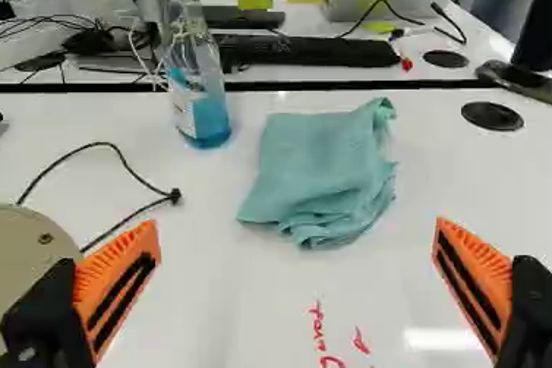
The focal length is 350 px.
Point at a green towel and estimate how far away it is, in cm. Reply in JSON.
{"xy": [322, 188], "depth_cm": 34.2}
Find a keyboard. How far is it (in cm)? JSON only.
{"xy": [240, 50], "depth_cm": 68.5}
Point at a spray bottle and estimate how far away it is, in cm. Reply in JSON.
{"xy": [192, 56], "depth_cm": 42.1}
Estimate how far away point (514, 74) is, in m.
0.649
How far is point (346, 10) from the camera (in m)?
0.903
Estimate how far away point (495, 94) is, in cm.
61.3
